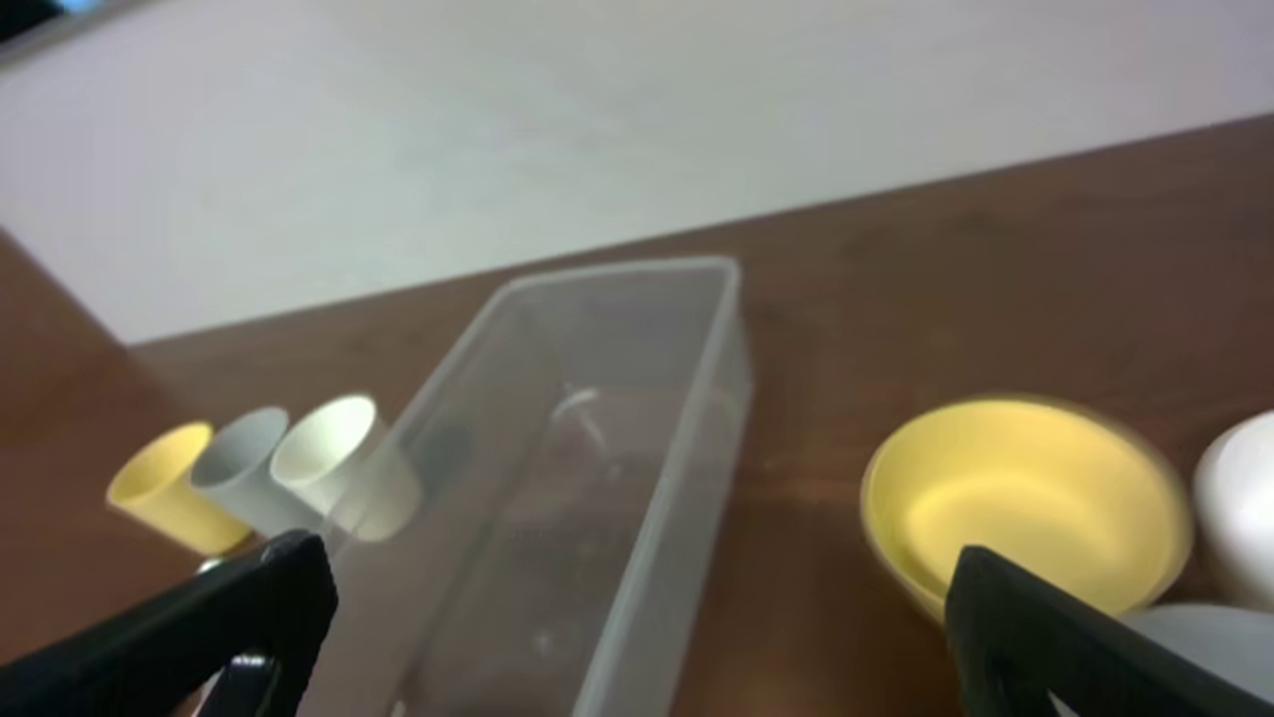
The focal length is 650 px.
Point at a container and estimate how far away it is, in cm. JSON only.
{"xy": [520, 606], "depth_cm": 37.3}
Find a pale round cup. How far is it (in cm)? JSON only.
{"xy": [267, 514], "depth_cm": 44.6}
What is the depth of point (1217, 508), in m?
0.27
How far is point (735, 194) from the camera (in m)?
0.62
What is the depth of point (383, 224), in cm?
71.7
